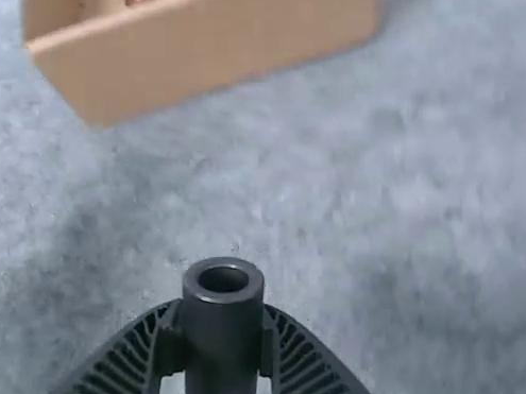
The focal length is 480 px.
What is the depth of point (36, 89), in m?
0.333
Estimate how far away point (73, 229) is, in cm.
27.4
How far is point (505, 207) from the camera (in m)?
0.224
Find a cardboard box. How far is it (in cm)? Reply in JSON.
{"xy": [119, 61], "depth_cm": 26.2}
